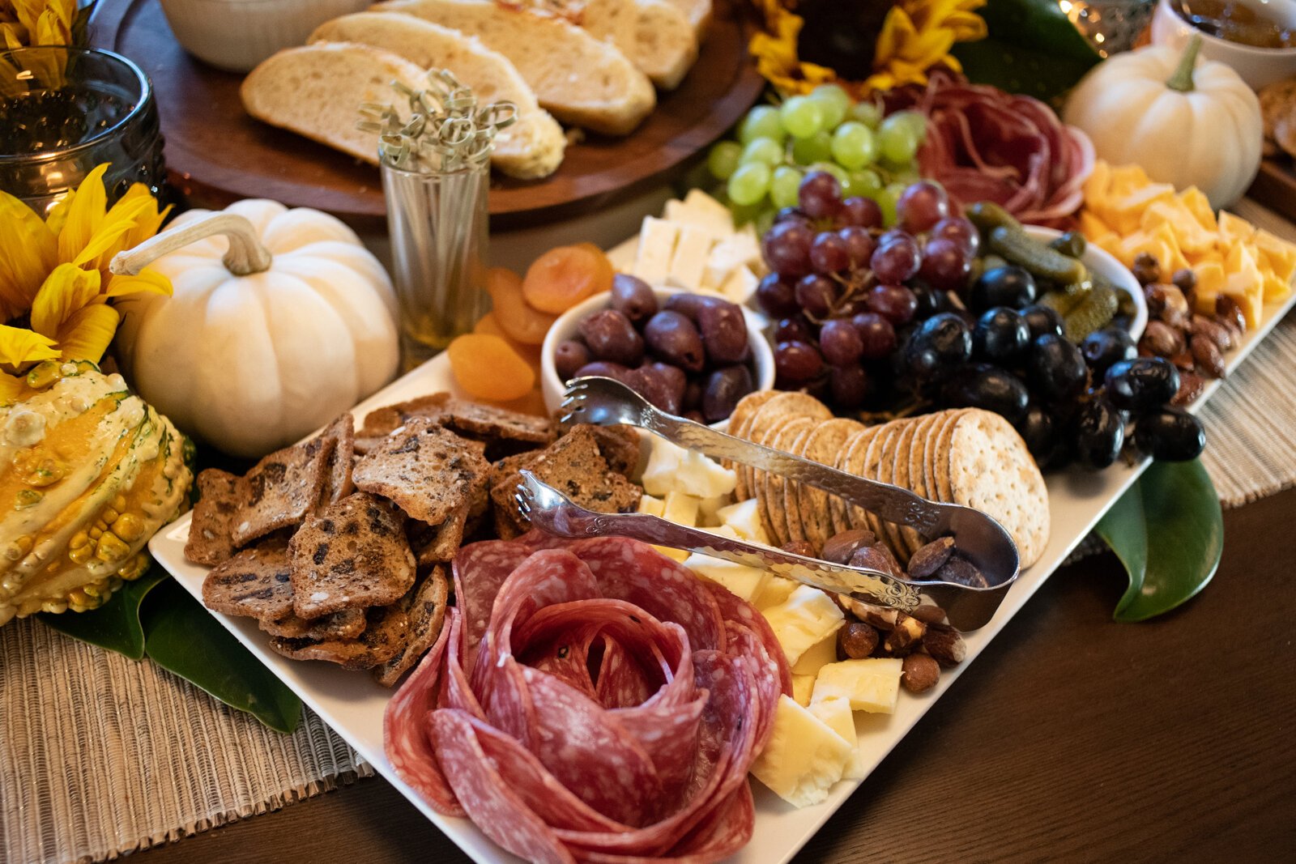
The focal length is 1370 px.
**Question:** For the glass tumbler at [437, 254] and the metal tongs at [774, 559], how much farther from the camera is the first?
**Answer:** 0.103 meters

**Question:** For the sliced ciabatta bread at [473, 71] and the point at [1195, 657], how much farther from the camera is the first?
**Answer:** 0.112 meters

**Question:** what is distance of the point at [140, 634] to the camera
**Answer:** 0.422 meters

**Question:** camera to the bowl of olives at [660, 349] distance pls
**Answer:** 0.480 meters

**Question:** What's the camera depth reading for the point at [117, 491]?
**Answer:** 0.405 meters

